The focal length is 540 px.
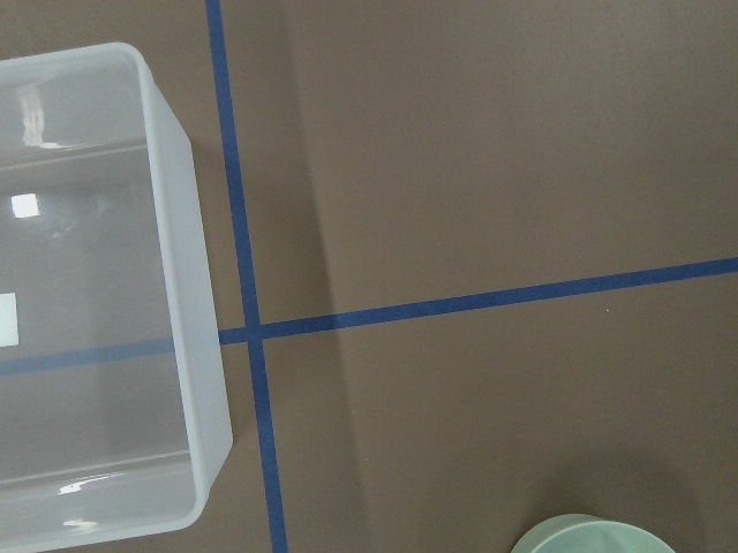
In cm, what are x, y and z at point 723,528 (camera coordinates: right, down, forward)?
(23.7, 16.7, 35.6)

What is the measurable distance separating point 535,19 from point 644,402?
0.277 metres

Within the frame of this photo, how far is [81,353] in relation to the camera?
354 mm

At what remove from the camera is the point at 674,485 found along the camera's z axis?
358mm

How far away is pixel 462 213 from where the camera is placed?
0.368 m

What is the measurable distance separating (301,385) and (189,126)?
0.193m

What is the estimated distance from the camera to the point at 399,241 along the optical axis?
0.365 meters

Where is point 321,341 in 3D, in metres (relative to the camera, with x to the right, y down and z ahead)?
(-0.032, 0.041, 0.359)

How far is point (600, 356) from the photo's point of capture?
1.190ft

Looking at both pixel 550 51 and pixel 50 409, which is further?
pixel 550 51

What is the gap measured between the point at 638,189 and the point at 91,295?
37.9cm

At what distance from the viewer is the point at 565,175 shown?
1.219ft

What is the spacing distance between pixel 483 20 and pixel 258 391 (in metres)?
0.301

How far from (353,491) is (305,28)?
318mm

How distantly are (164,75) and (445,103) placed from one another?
0.195 meters

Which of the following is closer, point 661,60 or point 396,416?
point 396,416

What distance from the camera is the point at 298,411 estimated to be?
1.164 ft

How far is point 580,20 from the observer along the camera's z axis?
1.249 ft

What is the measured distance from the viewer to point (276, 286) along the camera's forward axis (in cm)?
36.1

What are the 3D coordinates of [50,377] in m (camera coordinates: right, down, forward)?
(-0.210, 0.064, 0.352)
